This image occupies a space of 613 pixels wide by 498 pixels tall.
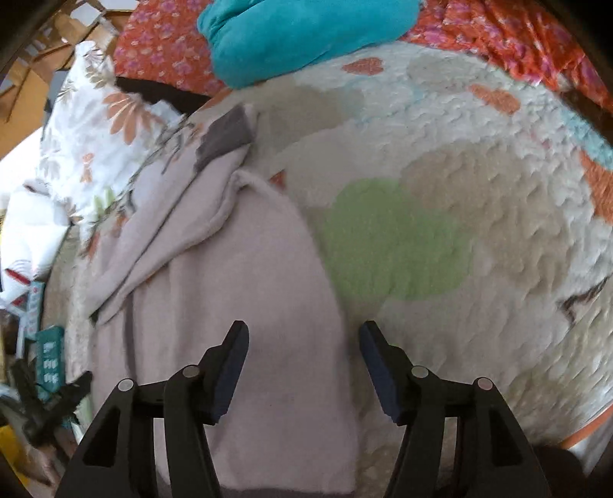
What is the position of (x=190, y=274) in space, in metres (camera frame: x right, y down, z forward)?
(-0.094, 0.009, 0.181)

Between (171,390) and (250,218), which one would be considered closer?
(171,390)

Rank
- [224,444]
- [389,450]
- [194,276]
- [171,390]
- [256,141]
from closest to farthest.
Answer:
1. [171,390]
2. [389,450]
3. [224,444]
4. [194,276]
5. [256,141]

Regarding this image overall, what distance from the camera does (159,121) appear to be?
374 millimetres

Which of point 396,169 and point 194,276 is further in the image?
point 194,276

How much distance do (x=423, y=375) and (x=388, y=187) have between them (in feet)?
0.41

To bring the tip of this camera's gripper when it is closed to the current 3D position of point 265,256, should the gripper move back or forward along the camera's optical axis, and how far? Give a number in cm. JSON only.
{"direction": "forward", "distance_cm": 3.7}

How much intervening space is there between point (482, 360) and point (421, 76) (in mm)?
283

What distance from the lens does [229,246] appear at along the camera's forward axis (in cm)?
18.3

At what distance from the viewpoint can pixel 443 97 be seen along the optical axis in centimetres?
15.8

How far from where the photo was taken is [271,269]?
16.0cm

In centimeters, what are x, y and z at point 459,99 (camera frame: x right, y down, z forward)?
(15.4, -16.1, 14.9)

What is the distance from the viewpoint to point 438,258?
0.12m

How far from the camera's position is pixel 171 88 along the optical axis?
36.0cm

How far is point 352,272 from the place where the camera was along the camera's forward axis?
14.2cm

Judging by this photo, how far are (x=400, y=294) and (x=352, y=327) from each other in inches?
1.34

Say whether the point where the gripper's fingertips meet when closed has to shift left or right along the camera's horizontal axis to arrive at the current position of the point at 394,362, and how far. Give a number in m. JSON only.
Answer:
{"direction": "right", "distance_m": 0.034}

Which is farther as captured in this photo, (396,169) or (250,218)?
(250,218)

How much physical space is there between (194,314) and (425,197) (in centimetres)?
18.9

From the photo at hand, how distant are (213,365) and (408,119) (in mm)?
229

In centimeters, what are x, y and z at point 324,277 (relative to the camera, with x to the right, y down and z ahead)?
(1.3, 0.9, 14.3)

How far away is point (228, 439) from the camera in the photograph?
0.404ft

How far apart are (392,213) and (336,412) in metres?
0.13

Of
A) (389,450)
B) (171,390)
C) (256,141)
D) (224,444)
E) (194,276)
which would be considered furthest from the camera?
(256,141)

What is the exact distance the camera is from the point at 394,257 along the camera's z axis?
133mm

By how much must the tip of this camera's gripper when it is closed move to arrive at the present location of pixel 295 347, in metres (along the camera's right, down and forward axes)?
(-0.006, 0.014, 0.004)

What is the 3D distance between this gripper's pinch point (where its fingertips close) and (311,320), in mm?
8
